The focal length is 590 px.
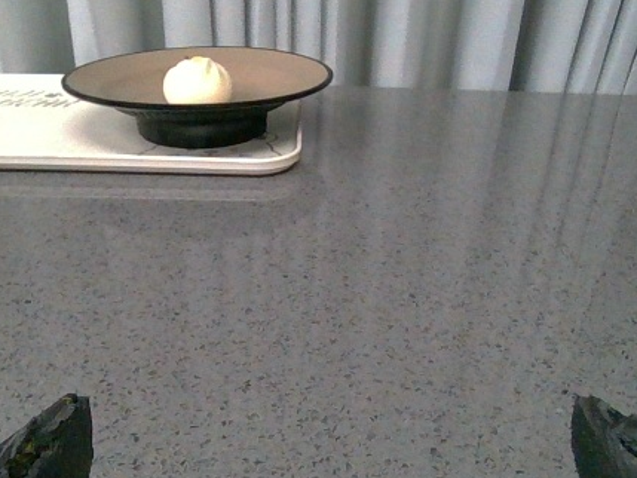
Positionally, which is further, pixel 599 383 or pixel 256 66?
pixel 256 66

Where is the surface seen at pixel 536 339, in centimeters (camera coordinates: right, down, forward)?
(9.8, 4.5, 27.1)

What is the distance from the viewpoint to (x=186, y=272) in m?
0.310

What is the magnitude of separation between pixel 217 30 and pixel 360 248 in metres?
0.451

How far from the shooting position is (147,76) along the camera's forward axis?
0.538 metres

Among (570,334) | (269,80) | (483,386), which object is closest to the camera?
(483,386)

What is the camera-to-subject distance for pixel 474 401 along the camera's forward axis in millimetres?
230

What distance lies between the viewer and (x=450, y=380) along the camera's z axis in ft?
0.792

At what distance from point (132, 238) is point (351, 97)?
392 mm

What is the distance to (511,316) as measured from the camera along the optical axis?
0.286 metres

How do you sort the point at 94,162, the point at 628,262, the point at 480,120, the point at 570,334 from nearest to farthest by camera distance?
the point at 570,334
the point at 628,262
the point at 94,162
the point at 480,120

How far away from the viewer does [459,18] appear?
0.712 m

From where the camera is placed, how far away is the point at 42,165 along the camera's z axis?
43.0 centimetres

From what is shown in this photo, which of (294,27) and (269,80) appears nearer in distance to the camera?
(269,80)

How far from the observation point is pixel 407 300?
295 mm

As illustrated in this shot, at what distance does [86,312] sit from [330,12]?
50.8 cm

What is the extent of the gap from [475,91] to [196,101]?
14.50 inches

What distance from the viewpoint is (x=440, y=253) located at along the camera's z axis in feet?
1.118

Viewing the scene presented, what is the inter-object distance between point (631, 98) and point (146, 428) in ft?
2.215

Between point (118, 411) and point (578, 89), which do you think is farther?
point (578, 89)

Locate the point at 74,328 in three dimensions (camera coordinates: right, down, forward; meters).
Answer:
(-0.111, 0.041, 0.259)

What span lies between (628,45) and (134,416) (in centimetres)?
68.2

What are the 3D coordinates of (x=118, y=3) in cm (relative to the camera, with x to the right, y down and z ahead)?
(-23.2, -27.2, 68.3)
